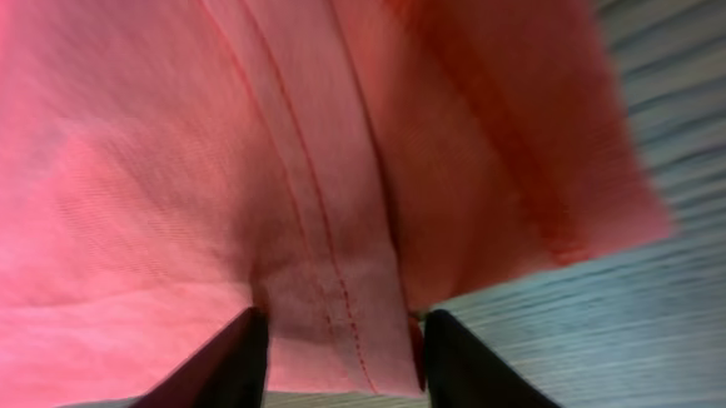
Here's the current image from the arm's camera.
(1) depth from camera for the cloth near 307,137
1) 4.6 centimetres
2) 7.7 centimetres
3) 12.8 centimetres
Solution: 2) 7.7 centimetres
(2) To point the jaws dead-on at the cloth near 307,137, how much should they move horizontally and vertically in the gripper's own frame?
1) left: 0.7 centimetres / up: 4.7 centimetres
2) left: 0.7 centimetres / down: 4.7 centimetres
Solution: 1) left: 0.7 centimetres / up: 4.7 centimetres
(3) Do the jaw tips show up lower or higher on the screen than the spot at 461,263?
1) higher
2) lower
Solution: 2) lower
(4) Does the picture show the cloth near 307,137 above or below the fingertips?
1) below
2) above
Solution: 2) above
